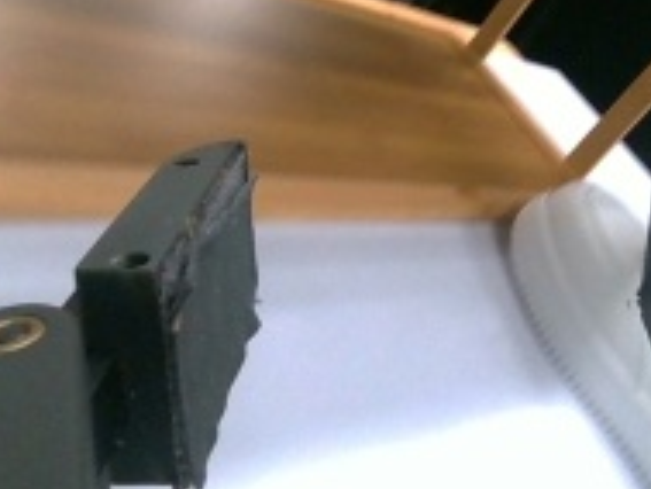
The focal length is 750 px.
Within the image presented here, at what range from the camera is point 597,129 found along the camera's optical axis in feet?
1.70

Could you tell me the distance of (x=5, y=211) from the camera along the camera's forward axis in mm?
256

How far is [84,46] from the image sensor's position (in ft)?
1.10

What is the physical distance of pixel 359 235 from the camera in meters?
0.35

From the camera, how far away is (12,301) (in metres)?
0.24

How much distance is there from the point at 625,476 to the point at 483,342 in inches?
3.47

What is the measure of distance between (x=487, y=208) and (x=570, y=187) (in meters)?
0.05

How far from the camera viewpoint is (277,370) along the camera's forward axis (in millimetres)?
273

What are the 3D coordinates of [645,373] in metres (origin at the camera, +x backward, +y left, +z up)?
(-0.334, -0.148, -0.060)

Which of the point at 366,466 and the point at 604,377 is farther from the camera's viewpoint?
the point at 604,377

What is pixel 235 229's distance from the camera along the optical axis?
100 mm

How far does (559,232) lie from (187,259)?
0.34m

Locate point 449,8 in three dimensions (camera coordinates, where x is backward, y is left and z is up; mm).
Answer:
(-1742, -298, 564)

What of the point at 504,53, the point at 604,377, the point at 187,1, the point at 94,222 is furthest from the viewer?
the point at 504,53

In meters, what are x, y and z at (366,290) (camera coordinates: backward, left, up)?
(-0.330, -0.019, -0.020)

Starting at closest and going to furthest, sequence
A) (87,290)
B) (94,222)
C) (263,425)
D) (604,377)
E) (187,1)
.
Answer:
(87,290)
(263,425)
(94,222)
(604,377)
(187,1)

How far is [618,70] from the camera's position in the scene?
57.53 inches

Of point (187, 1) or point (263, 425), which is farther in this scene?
point (187, 1)

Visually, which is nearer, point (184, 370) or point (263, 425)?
point (184, 370)

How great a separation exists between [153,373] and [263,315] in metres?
0.21

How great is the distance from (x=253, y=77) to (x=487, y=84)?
0.827ft

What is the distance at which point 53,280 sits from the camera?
0.823 feet
